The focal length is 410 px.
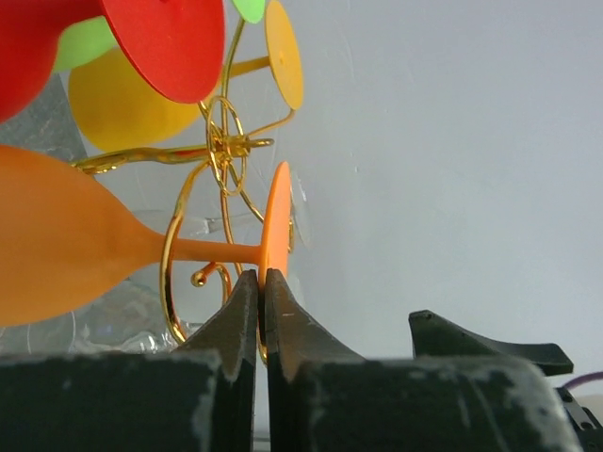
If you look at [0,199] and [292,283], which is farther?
[292,283]

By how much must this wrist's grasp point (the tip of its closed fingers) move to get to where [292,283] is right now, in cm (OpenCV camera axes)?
(-0.1, 7.0, 47.6)

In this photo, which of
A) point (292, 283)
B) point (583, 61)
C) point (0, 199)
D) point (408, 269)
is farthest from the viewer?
point (292, 283)

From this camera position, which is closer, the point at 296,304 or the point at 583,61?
the point at 296,304

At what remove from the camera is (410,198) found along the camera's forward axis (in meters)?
0.55

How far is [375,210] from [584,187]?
0.24 m

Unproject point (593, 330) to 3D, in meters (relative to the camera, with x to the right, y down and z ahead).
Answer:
(0.389, 0.141, 0.572)

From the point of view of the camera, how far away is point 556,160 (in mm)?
501

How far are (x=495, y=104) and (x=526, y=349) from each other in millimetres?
309

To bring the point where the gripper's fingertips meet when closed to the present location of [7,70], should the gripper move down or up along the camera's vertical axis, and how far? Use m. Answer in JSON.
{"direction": "up", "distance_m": 0.076}

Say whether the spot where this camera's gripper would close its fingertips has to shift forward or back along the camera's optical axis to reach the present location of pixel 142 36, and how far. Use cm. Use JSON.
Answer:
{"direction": "back", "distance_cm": 3.8}

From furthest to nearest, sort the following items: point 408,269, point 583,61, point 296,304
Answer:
point 408,269 → point 583,61 → point 296,304

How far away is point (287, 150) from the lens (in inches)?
21.69

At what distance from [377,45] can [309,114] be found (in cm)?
11.3

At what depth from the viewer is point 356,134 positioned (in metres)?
0.53

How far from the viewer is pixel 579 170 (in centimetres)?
50.1

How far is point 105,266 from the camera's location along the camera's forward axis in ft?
0.48

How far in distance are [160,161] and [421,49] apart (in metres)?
0.36

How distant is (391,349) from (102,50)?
0.57m

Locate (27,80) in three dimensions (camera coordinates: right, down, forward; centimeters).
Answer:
(-10.4, -5.5, 14.5)

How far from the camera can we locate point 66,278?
142 mm

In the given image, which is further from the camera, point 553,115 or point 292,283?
point 292,283

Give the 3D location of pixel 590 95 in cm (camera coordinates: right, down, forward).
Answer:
(31.7, -14.4, 47.1)

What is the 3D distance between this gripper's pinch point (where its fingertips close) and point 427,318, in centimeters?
15.2

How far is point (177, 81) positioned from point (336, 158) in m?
0.42

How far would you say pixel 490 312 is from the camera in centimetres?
58.7

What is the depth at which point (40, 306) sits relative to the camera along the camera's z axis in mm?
144
